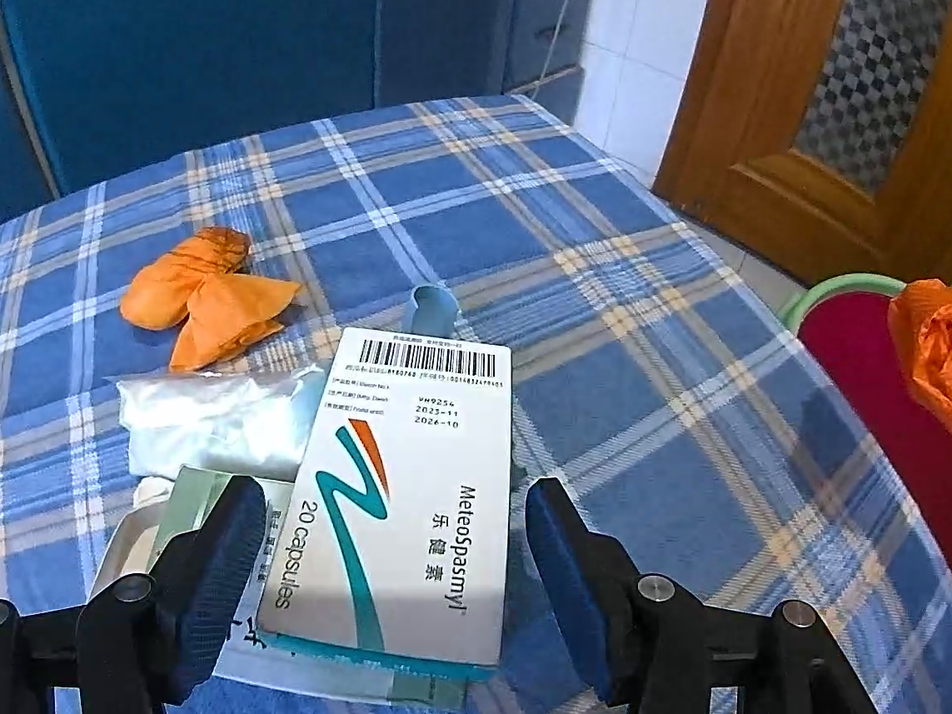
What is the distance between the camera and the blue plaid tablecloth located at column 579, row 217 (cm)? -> 25.0 cm from the camera.
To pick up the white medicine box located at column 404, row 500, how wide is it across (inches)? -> roughly 1.9 in
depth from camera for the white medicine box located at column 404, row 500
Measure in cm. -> 11.1 cm from the camera.
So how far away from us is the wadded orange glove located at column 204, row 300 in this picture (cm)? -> About 18.5 cm from the camera.
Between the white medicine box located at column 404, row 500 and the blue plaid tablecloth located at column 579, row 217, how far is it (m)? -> Around 0.197 m.
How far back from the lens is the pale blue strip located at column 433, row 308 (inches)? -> It's roughly 7.0 in from the lens.
